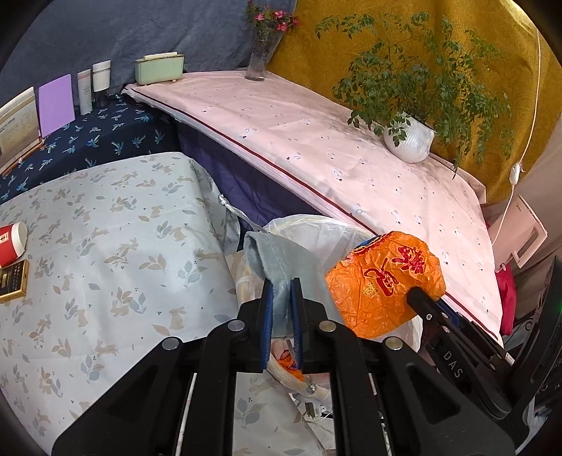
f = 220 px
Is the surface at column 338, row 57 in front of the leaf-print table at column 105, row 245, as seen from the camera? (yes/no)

no

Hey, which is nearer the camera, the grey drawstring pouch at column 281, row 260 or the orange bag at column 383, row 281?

the grey drawstring pouch

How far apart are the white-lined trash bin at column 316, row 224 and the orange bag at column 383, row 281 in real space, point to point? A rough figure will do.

around 15 cm

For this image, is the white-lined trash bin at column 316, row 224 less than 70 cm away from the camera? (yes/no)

yes

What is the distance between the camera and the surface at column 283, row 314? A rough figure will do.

around 12 cm

